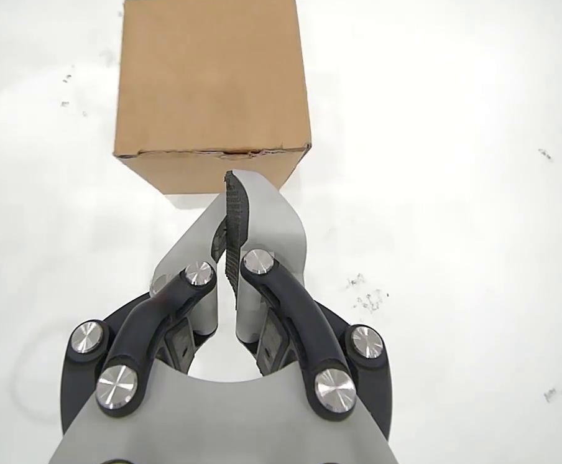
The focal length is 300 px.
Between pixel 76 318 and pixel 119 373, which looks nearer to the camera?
pixel 119 373

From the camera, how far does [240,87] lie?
12.0cm

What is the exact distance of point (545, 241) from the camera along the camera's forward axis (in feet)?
0.719

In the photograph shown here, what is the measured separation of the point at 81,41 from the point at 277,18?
0.172 m

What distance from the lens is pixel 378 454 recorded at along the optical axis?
5.8 centimetres

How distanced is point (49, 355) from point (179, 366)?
6.24 inches

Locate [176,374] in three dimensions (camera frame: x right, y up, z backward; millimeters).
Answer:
(-22, -30, -64)

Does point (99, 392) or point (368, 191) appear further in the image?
point (368, 191)

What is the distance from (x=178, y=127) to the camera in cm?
11.6

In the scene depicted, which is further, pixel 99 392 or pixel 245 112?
pixel 245 112

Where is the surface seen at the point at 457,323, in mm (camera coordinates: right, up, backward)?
(108, -57, -208)

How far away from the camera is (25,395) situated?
17.5cm

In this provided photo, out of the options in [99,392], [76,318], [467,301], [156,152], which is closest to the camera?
[99,392]

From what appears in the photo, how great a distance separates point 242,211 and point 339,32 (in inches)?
7.59

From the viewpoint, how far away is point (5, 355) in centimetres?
17.5

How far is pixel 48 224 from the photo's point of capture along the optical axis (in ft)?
0.596

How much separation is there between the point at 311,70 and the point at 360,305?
6.46 inches

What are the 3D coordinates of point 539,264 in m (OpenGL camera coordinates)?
(0.171, -0.022, -0.217)

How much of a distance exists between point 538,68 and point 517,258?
14.9 centimetres

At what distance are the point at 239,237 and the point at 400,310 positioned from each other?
145 mm

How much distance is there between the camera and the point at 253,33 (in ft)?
0.400

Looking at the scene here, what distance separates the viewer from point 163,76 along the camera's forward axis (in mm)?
117

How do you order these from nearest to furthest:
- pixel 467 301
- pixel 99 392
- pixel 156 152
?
pixel 99 392 → pixel 156 152 → pixel 467 301
